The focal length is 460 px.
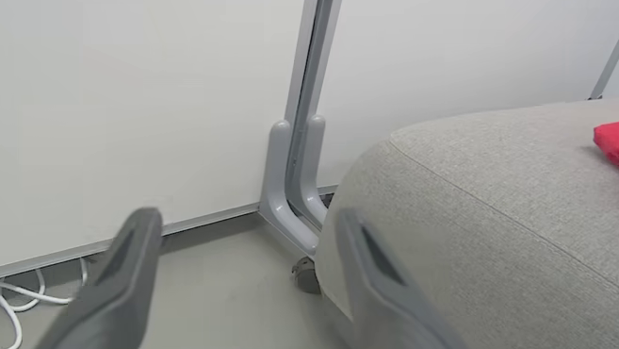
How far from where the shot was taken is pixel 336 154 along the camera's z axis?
0.921 meters

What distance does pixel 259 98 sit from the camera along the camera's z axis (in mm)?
732

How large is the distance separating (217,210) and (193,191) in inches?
2.74

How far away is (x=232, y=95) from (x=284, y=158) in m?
0.170

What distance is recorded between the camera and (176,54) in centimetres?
60.8

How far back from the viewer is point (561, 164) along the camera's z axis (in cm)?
48.8

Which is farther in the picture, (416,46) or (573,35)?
(573,35)

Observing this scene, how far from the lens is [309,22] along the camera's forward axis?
2.374 ft

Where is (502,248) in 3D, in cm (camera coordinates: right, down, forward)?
(16.9, 6.5, 42.0)

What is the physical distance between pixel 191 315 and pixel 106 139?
29.3 centimetres

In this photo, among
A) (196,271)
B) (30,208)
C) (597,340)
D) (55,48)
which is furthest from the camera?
(196,271)

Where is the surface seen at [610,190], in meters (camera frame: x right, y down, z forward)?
(0.279, 0.015, 0.451)

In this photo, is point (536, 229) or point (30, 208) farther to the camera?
point (30, 208)

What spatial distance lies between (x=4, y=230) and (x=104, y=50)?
0.274 metres

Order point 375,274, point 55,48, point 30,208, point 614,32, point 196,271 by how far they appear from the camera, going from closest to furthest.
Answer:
point 375,274 → point 55,48 → point 30,208 → point 196,271 → point 614,32

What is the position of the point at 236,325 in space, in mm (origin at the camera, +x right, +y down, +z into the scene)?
(-109, 230, 684)

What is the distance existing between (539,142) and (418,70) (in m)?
0.441

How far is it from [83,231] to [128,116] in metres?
0.188

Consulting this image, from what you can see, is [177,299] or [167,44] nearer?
[167,44]

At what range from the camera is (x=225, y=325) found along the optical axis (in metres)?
0.679

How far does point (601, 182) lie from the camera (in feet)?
1.516

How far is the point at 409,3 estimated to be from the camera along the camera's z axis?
0.829m

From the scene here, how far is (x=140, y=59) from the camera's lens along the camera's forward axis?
581mm
